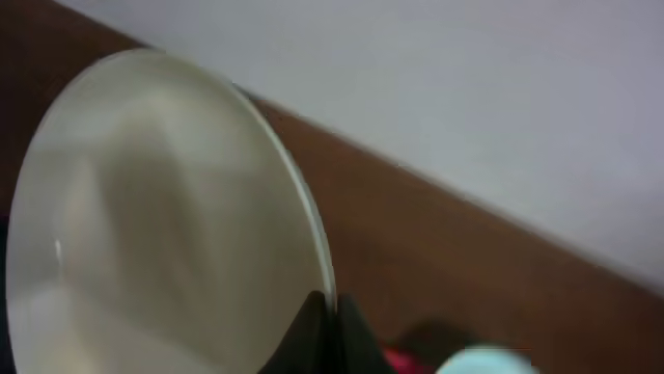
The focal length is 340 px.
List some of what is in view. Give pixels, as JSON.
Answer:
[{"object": "white plate", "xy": [156, 229]}]

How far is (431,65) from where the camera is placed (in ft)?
1.316

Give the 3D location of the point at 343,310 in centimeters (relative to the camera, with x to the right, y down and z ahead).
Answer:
(0.4, 2.9, 7.9)

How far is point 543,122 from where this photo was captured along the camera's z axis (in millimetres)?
416

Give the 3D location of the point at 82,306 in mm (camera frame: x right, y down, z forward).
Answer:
(-123, 60, 166)

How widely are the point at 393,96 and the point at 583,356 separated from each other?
0.457 meters

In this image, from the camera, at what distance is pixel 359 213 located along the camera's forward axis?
0.466 meters

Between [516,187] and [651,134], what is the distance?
159mm

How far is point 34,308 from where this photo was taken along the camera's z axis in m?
0.164

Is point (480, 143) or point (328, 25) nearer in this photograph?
point (328, 25)

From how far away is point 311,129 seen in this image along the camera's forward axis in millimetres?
522

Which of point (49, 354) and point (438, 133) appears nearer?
point (49, 354)

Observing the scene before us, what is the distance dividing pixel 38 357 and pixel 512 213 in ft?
1.895

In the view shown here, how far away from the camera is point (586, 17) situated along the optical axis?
33.0 centimetres

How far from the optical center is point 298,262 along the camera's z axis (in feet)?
0.381

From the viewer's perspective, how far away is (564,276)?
0.559 meters

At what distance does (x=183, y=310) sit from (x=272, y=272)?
5.0 centimetres
